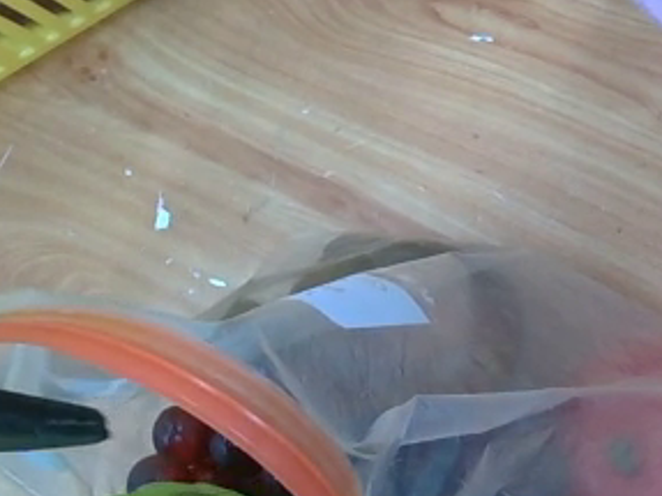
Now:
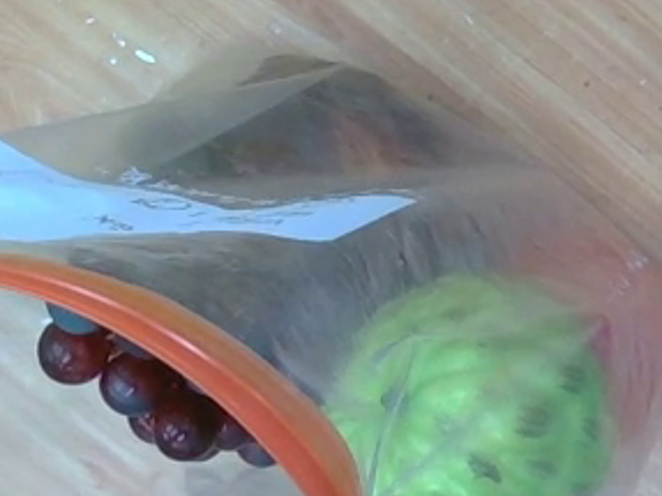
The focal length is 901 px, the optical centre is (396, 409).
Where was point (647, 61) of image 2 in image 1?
out of view
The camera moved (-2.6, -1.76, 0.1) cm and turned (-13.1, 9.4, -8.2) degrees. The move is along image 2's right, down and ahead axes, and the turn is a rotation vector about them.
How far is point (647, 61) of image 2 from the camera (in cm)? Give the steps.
Same point in image 1: out of view, so can't triangulate
Estimated depth ≈ 33.3 cm
